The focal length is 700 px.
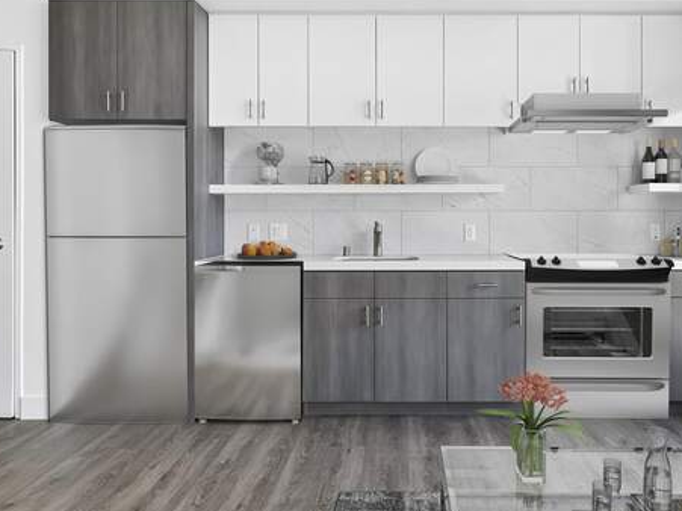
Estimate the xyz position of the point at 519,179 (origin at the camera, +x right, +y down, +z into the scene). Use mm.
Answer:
(1206, -516, 4672)

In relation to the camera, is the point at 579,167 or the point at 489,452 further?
the point at 579,167

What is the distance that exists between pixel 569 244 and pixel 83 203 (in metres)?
3.06

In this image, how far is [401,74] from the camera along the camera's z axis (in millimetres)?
4319

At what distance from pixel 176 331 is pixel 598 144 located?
295cm

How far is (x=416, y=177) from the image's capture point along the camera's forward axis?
4.71 metres

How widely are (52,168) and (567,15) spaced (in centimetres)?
323

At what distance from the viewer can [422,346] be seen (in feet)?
13.4

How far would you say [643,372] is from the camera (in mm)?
3991

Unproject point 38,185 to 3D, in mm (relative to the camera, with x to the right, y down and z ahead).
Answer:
(-1757, -414, 4258)

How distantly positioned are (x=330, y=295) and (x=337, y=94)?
4.10ft

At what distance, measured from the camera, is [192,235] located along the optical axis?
4135 millimetres

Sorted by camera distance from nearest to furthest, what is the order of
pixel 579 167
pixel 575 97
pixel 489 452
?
pixel 489 452
pixel 575 97
pixel 579 167

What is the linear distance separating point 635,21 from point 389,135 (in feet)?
5.62

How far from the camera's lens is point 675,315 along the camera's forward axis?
158 inches

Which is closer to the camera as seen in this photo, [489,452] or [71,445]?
[489,452]

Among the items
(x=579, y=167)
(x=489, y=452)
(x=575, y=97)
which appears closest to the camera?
(x=489, y=452)

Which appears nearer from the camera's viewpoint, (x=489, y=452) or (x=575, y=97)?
(x=489, y=452)

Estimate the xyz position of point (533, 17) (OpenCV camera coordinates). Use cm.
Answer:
(119, -148, 424)

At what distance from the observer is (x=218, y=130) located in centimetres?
470

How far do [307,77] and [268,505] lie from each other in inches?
100

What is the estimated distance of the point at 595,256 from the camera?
4173 mm

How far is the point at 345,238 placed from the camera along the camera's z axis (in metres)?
4.76
